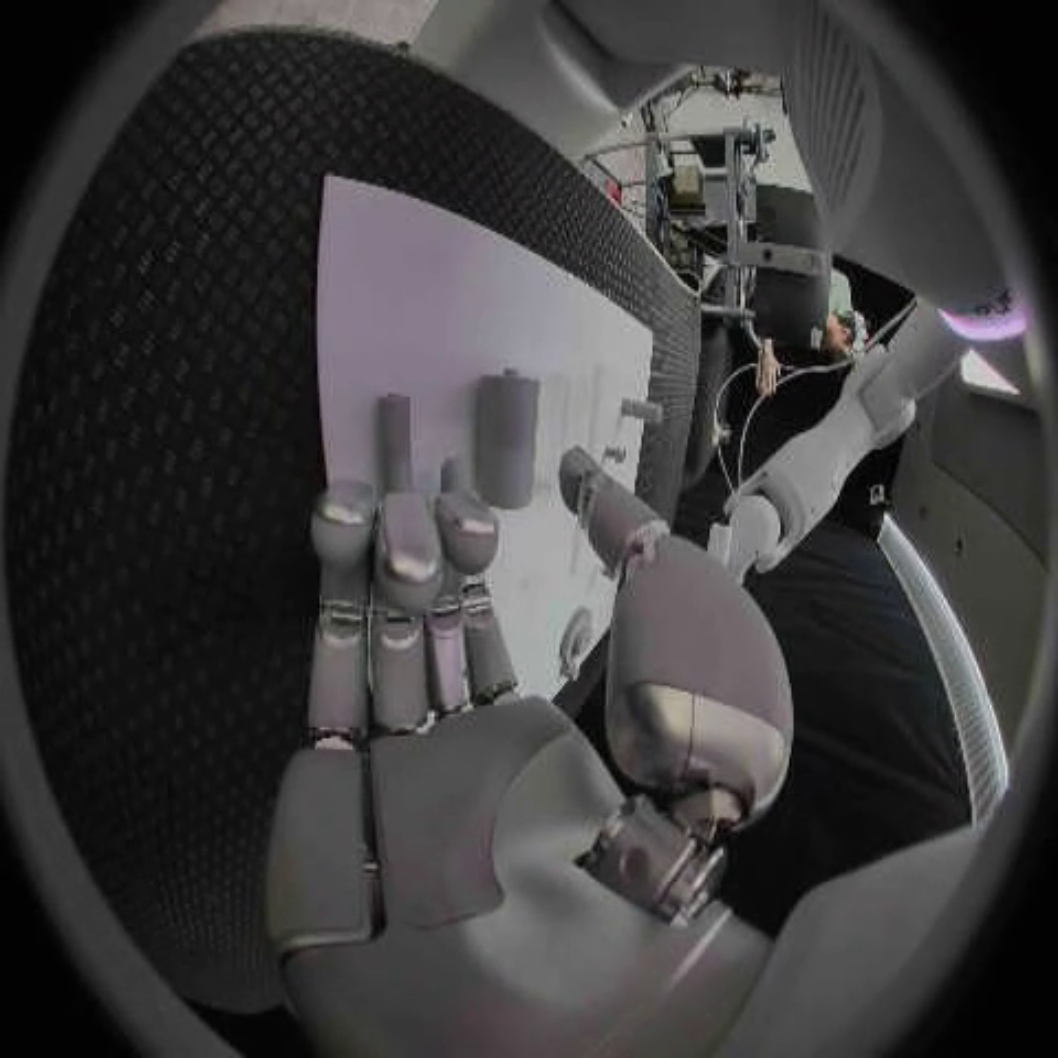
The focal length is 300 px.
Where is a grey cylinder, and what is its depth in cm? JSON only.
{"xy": [508, 402], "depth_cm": 14.6}
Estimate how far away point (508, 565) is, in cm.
22.4
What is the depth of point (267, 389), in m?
0.086
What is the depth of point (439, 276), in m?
0.125
